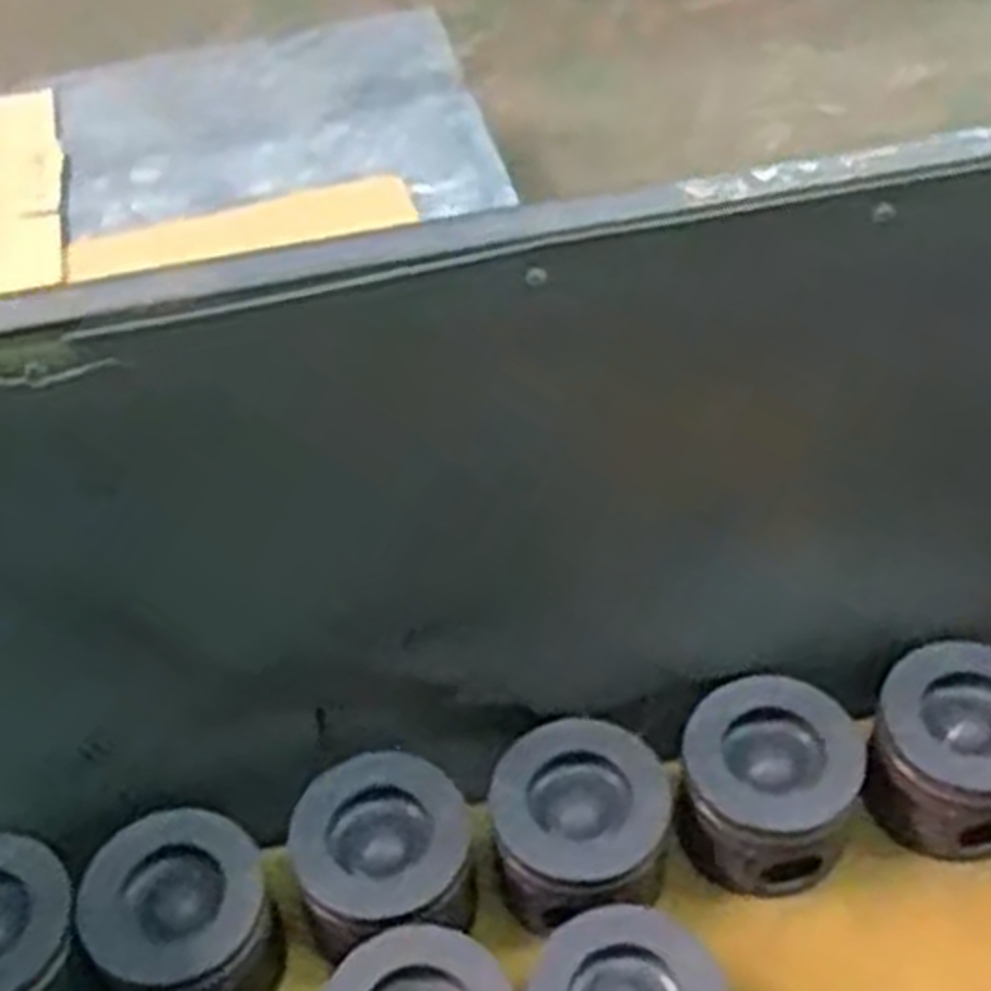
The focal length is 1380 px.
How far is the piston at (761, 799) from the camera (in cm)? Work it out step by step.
Edge pixels: (771, 674), (771, 896)
Physical size ≈ 11.5 cm
Size in the image = 896 - 674 = 222 px
Distance = focal length × physical size / size in the image = 1380 × 11.5 / 222 = 71.5 cm
